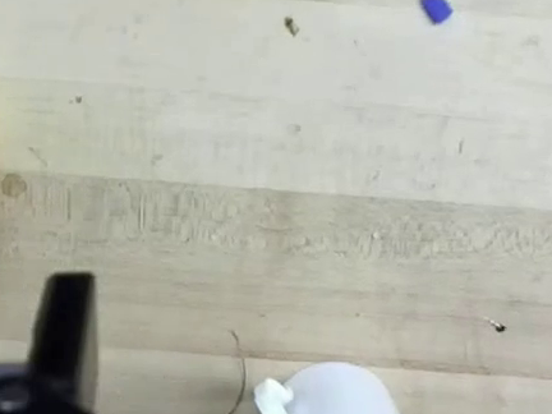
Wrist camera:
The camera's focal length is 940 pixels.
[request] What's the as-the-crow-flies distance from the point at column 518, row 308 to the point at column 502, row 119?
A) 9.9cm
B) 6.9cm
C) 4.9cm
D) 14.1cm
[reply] A
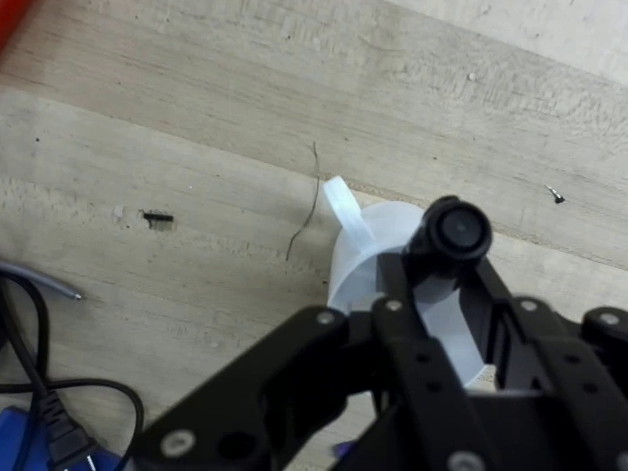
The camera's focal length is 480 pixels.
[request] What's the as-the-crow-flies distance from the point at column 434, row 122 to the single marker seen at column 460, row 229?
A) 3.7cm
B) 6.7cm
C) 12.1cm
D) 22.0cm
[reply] C
